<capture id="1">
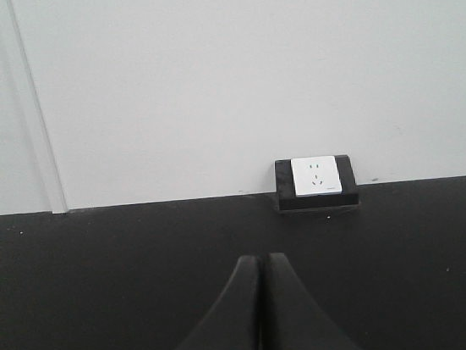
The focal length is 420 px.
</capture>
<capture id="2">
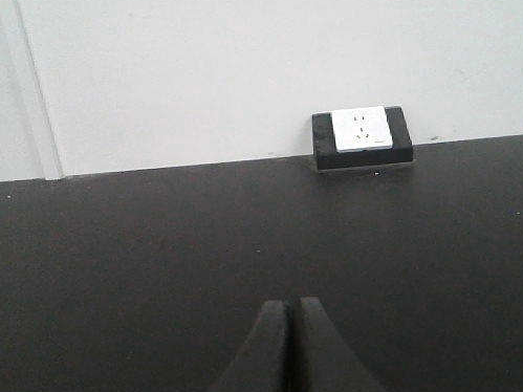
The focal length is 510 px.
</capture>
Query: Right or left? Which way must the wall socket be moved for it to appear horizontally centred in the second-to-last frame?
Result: left
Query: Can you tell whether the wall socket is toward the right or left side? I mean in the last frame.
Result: right
